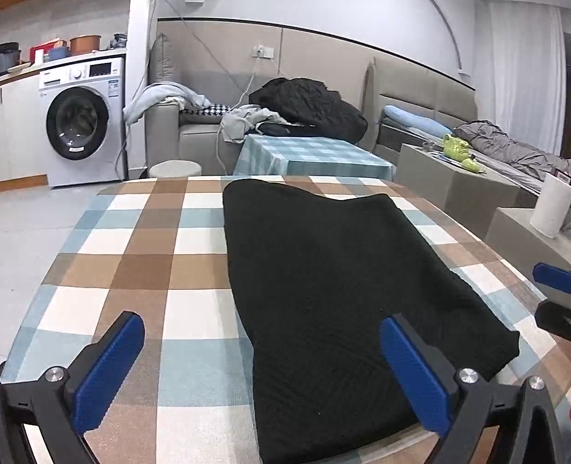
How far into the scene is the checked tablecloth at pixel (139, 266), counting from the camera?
312 millimeters
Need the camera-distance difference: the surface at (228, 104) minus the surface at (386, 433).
2119 millimeters
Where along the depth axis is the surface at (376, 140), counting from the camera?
2960 millimeters
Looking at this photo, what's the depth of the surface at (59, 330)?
196 millimeters
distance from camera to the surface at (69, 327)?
205 millimeters
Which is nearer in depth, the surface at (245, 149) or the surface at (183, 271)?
the surface at (183, 271)
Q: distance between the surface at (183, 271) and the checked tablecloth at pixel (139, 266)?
57 millimeters
